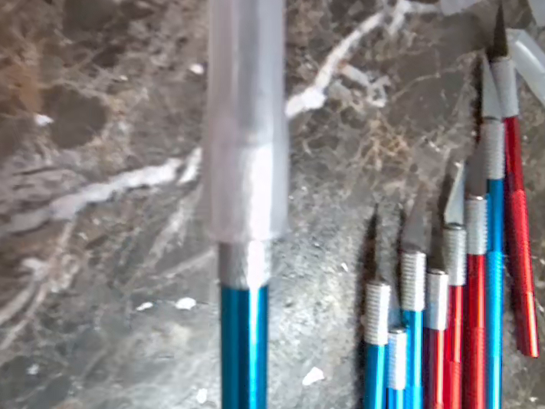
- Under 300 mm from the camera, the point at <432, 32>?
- yes
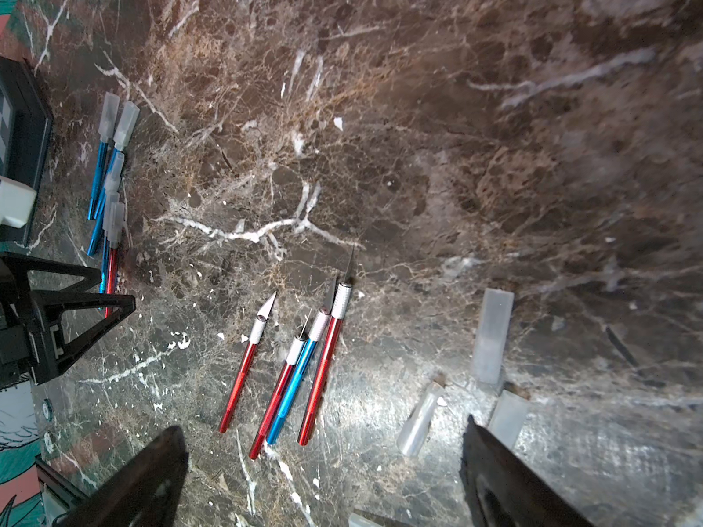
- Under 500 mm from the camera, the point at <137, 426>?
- yes
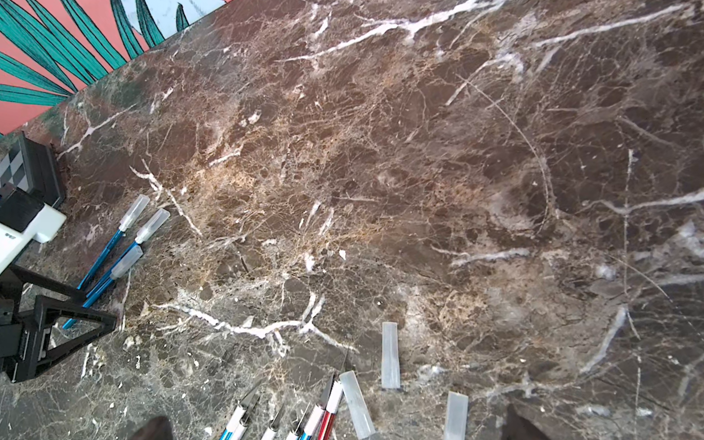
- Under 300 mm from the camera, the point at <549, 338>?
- yes
